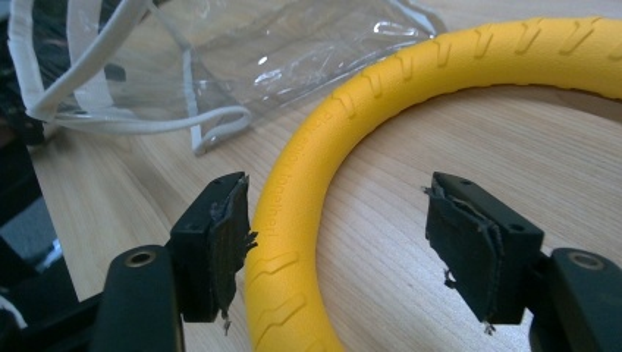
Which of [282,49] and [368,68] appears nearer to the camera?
[368,68]

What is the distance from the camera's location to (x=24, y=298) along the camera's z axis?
35.5cm

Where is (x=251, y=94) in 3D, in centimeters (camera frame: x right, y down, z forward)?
(-5.9, -8.1, 31.9)

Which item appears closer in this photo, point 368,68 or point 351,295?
point 351,295

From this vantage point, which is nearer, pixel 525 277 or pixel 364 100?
pixel 525 277

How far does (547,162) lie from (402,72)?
0.342ft

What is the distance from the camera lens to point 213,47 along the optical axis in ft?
1.315

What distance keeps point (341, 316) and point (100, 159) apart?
0.313 m

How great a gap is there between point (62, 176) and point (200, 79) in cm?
18.5

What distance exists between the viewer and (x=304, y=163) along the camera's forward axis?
0.649 ft

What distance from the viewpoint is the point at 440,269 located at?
0.176m

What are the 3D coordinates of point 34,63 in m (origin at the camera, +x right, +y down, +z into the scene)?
(-0.169, -0.069, 0.194)

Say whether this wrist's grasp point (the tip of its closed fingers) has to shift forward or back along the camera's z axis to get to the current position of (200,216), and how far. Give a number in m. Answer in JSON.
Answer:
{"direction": "back", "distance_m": 0.038}

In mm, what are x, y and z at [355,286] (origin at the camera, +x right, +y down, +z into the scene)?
(26, 65, 186)

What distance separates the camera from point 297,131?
0.218m

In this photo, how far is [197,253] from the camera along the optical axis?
6.8cm

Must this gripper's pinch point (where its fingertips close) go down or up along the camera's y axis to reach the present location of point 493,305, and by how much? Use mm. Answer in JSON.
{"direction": "down", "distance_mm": 22}

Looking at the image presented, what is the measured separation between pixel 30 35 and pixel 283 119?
0.591 feet

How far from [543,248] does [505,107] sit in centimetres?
10.0

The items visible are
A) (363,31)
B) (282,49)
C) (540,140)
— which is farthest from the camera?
(282,49)

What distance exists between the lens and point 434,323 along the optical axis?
0.163 meters

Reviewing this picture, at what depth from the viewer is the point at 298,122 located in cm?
27.6

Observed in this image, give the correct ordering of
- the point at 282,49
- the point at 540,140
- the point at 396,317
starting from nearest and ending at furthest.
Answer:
the point at 396,317 < the point at 540,140 < the point at 282,49

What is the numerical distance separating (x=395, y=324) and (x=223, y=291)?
0.409 ft

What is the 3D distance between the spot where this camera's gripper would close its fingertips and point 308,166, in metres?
0.087

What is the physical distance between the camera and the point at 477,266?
0.074 m

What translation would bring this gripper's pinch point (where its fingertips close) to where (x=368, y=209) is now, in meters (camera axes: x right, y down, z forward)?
(0.030, 0.015, 0.098)
